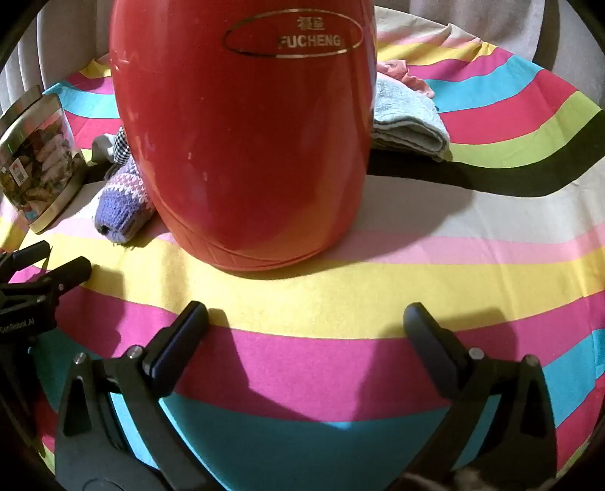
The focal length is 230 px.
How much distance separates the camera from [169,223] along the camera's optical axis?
3.76 inches

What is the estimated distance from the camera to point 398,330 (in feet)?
0.33

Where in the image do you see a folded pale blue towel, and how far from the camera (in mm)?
(408, 120), 166 mm

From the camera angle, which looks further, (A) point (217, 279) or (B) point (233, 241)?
(A) point (217, 279)

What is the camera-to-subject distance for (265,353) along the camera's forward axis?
93mm

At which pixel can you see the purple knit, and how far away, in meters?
[121, 205], 0.120 meters

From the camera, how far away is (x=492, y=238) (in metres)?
0.14

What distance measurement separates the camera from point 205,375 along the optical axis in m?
0.09

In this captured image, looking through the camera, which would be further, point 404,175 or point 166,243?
point 404,175

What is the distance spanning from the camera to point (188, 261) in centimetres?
11.9

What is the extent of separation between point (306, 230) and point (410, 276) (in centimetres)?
6.5

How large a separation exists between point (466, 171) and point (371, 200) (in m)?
0.13

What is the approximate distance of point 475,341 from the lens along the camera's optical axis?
9.4 centimetres

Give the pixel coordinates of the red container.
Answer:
(242, 132)

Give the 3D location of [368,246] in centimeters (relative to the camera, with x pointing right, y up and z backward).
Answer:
(3.6, -0.5, -13.1)

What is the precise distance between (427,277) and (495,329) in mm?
59

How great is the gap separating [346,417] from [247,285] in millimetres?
80

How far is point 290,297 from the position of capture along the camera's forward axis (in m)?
0.11

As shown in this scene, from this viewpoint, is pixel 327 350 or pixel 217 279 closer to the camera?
pixel 327 350

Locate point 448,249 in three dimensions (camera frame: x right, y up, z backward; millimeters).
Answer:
(93, -8, -131)
